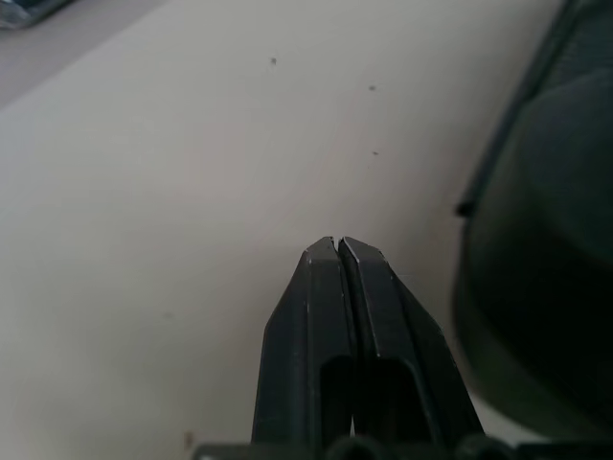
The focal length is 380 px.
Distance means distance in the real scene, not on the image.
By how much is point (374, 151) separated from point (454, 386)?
86 mm

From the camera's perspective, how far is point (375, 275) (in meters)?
0.073

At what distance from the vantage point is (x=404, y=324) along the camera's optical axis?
6.5 centimetres

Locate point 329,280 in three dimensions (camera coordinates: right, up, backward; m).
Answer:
(0.005, -0.009, -0.072)

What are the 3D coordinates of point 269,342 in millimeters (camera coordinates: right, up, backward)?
(-6, -19, -64)

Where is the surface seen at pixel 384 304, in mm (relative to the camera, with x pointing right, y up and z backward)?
(14, -13, -67)

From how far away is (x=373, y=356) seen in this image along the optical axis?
6.0 cm

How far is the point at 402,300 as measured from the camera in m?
0.070

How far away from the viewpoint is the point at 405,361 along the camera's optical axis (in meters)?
0.060

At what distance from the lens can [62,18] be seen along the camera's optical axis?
20.7cm

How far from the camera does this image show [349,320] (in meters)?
0.065

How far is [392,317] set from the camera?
0.065 meters

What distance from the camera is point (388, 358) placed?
0.195 ft
